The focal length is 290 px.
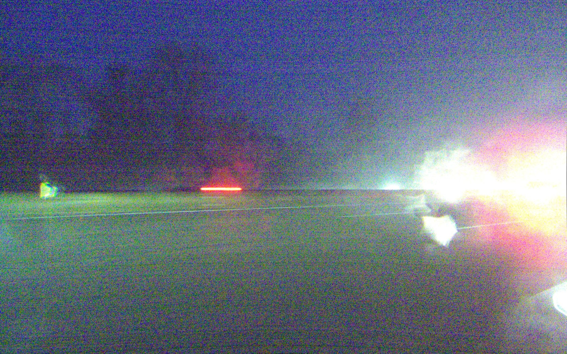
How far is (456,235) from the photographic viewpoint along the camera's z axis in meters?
7.79

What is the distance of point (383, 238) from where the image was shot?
7374mm

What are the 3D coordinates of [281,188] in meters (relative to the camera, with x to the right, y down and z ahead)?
(-0.28, 0.57, 19.40)

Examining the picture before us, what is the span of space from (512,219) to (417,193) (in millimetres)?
10979

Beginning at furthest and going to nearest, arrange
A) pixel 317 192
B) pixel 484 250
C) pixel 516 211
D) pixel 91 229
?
pixel 317 192, pixel 516 211, pixel 91 229, pixel 484 250

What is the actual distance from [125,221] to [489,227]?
11.4m

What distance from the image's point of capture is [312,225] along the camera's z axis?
30.2 feet

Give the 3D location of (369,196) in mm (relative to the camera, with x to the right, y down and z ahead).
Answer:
(5591, 1135, 19466)

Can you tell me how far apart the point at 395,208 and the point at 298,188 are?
5335mm

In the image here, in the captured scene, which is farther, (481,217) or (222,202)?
(222,202)

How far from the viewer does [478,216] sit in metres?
12.5

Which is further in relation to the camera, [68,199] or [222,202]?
[222,202]

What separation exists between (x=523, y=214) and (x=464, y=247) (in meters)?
9.29

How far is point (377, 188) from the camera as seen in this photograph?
20039mm

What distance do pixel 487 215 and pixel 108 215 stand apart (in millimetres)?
15199

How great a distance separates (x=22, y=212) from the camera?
10.4m

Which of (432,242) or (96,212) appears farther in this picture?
(96,212)

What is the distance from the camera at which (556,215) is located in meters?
12.7

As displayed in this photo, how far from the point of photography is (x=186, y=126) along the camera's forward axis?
6533 cm

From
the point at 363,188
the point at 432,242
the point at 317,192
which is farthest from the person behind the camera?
the point at 363,188

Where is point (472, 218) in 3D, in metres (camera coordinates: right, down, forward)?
(7.30, 1.49, 11.39)

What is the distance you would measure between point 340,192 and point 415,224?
876cm

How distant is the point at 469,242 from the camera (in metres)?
6.99
